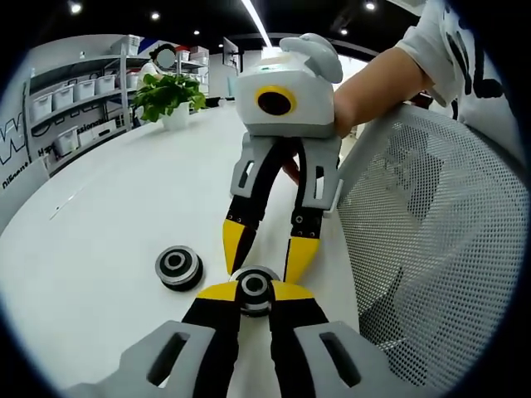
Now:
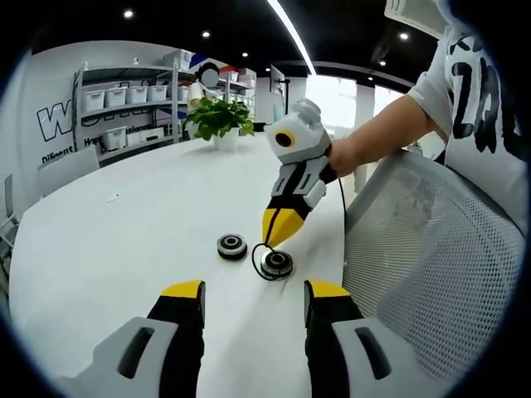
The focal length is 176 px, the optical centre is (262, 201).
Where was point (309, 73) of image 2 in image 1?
[265, 45]
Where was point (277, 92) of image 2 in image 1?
[231, 64]
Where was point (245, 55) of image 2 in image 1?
[196, 33]
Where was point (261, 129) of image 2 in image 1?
[216, 104]
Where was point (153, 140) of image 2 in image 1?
[106, 134]
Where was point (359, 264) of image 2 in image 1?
[368, 256]
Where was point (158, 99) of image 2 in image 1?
[106, 90]
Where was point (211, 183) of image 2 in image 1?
[154, 170]
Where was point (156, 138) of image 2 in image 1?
[108, 131]
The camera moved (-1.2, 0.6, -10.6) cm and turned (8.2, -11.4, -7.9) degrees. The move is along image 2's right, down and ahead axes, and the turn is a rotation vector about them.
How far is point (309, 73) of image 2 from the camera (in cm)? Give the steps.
Same point in image 1: (265, 45)
Lens distortion: too large to triangulate
Depth by eye ≈ 432.2 cm
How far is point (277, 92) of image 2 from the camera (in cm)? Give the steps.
Same point in image 1: (231, 64)
Lens distortion: too large to triangulate
Depth by eye ≈ 192.1 cm
